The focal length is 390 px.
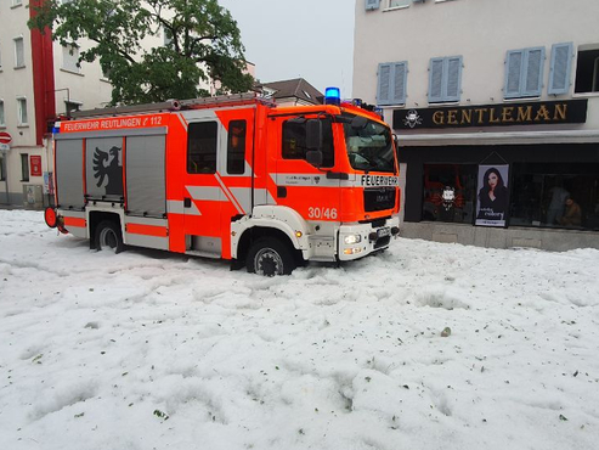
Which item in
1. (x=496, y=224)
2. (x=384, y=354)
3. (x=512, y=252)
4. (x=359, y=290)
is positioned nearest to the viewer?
(x=384, y=354)

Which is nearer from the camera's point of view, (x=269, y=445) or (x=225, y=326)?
(x=269, y=445)

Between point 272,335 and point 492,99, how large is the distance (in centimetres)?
970

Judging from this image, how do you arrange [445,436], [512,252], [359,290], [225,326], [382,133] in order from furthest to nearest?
[512,252]
[382,133]
[359,290]
[225,326]
[445,436]

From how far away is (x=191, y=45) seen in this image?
14.4 metres

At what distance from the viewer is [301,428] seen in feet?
8.29

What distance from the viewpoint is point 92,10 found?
13184mm

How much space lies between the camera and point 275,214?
6336 millimetres

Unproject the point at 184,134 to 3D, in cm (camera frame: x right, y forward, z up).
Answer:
(-195, 729, 159)

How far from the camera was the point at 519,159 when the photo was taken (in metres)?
10.2

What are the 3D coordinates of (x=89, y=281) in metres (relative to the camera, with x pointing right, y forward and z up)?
(-3.03, 6.37, -0.84)

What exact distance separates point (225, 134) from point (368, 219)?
277 centimetres

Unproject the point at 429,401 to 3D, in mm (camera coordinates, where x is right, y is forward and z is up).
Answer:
(932, 2673, -1256)

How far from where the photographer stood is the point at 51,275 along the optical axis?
685cm

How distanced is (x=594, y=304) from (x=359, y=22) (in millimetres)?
11221

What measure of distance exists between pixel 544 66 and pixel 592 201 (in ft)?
12.7

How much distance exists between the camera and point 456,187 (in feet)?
37.0

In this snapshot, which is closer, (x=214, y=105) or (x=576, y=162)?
(x=214, y=105)

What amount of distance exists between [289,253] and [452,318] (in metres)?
2.87

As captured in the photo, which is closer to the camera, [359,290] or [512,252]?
[359,290]

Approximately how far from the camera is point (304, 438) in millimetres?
2432

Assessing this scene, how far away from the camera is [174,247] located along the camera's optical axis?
7.59 meters

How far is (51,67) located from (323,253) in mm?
22665
